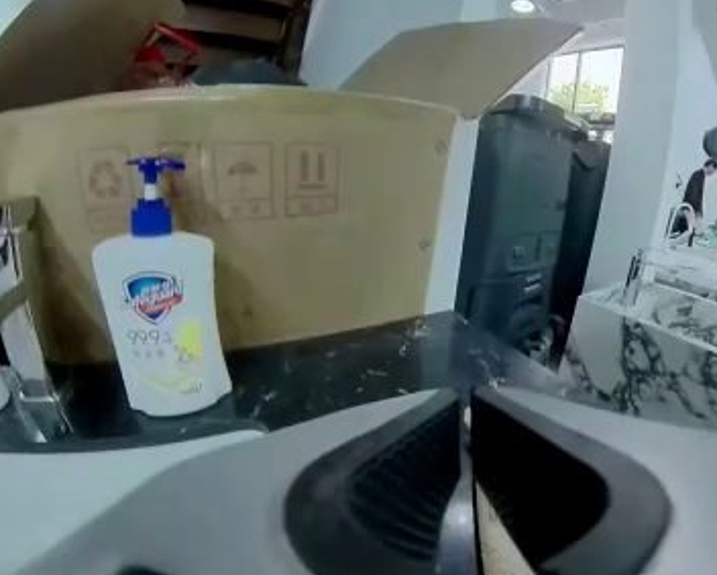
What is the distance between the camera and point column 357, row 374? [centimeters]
32.6
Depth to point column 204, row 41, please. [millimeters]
1572
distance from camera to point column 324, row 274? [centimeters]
34.6
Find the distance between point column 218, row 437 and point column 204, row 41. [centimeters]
224.9
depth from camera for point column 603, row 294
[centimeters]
65.9
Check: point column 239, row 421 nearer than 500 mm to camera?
yep
